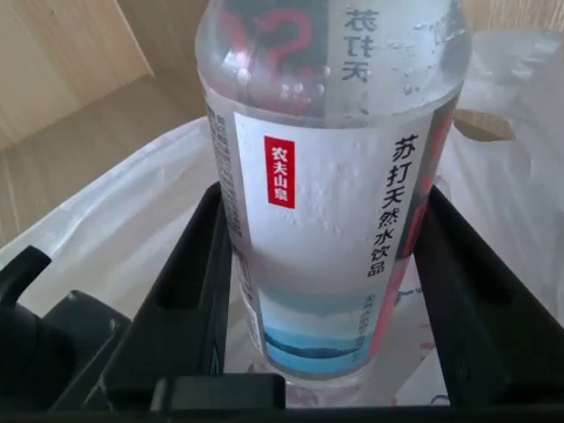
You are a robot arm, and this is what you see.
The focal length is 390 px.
Question: Looking at this photo, what's the depth of the bottle at column 328, row 140, in inches?
Answer: 2.7 in

Question: Looking at this photo, what's the depth of pixel column 52, row 142, in inches?
Answer: 17.3 in

Question: Looking at this photo, what's the depth of pixel column 546, row 387, in inches?
Answer: 2.5 in

Question: Looking at this photo, what's the depth of pixel column 141, row 174, in inches?
Answer: 8.3 in

Question: Looking at this photo, what's the depth of pixel column 510, row 250, in inches?
Answer: 6.5 in

